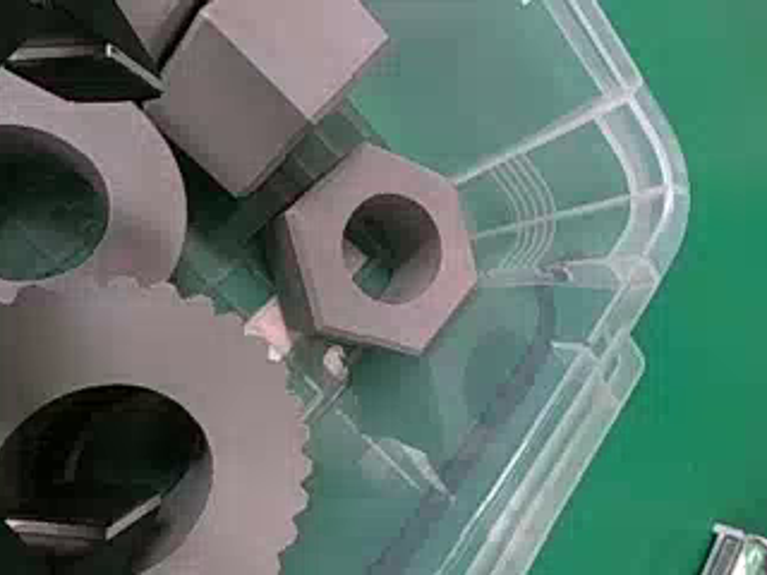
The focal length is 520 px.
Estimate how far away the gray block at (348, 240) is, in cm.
24.1
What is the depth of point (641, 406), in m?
0.386
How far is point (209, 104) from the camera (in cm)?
18.1
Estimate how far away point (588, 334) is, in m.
0.172
